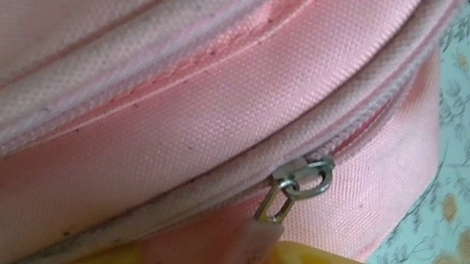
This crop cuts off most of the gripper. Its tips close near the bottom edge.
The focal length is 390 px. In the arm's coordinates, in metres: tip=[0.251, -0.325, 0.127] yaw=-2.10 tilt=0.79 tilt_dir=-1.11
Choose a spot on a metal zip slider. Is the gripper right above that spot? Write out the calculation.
Metal zip slider: pixel (289, 177)
Spot straight below the gripper: (207, 259)
Gap right in the picture ≈ 0.003 m
Gap up in the picture ≈ 0.019 m
Picture right, in the arm's axes = (cos(yaw), sin(yaw)) = (cos(-2.10), sin(-2.10)) = (-0.505, -0.863)
Picture up, in the arm's axes = (-sin(yaw), cos(yaw)) = (0.863, -0.505)
Move = gap right * picture right + gap up * picture up = 0.003 * (-0.505, -0.863) + 0.019 * (0.863, -0.505) = (0.015, -0.012) m
New position = tip + move = (0.251, -0.325) + (0.015, -0.012) = (0.266, -0.337) m
Length of the move = sqrt(0.015^2 + (-0.012)^2) = 0.019 m
Lined up (within 0.02 m)? 0.019 < 0.02, so yes
